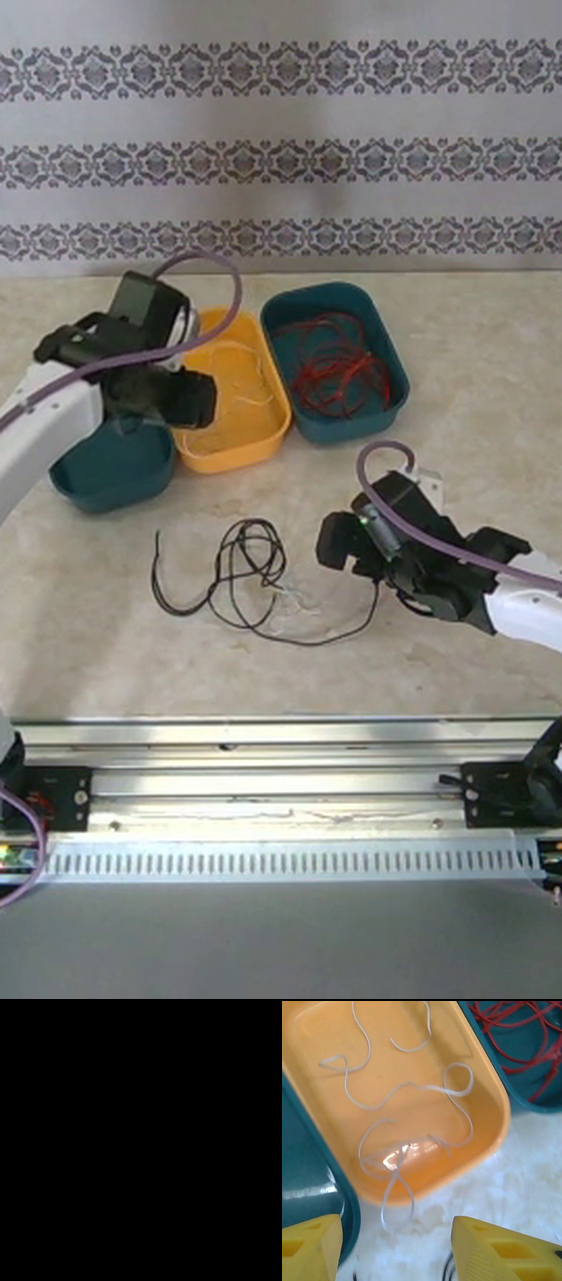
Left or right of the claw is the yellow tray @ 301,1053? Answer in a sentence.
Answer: I'd say left.
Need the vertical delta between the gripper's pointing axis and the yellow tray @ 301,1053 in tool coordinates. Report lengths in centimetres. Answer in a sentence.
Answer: Offset is 5.1 cm up.
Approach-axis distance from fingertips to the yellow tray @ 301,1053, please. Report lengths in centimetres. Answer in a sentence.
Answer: It's 19.0 cm.
